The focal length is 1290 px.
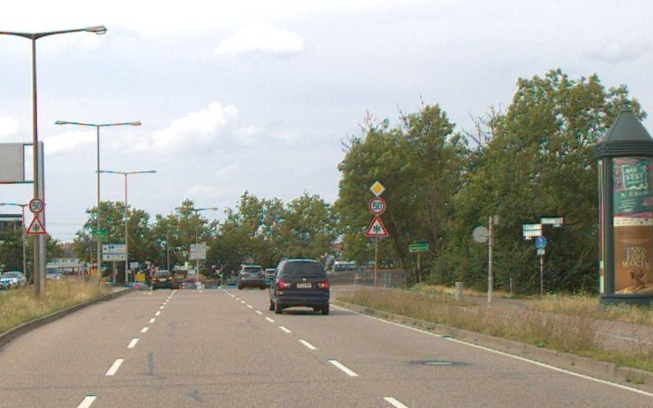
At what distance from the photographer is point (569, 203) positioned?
66224 mm

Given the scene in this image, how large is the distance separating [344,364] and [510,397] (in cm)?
519

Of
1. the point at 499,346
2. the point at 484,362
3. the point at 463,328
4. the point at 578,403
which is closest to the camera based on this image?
the point at 578,403

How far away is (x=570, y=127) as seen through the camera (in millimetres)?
61827

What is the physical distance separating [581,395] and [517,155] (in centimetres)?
5091

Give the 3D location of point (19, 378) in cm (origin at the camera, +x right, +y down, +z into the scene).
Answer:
(-417, 226, 1722)

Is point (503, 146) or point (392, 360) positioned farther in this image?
point (503, 146)

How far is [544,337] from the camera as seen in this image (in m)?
23.8

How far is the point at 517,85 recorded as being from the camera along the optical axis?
67380 mm

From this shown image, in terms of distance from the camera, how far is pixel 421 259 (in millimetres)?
76730

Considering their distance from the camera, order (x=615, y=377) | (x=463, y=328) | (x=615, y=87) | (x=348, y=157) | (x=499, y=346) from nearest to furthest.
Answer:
(x=615, y=377)
(x=499, y=346)
(x=463, y=328)
(x=615, y=87)
(x=348, y=157)

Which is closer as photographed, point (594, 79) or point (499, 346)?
point (499, 346)

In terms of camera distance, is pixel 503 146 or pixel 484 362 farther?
pixel 503 146

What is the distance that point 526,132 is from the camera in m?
63.1

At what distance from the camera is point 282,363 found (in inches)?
789

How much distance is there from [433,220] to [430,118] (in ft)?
21.6

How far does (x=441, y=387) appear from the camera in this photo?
16492 mm

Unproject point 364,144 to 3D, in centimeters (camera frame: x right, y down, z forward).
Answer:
(211, -325, 7442)

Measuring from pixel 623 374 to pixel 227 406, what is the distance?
23.4ft

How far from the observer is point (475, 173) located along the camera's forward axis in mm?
70498

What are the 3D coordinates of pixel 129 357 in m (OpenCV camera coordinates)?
(-3.27, 2.43, 21.12)

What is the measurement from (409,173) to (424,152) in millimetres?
2125

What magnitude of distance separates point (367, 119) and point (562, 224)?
60.5 feet
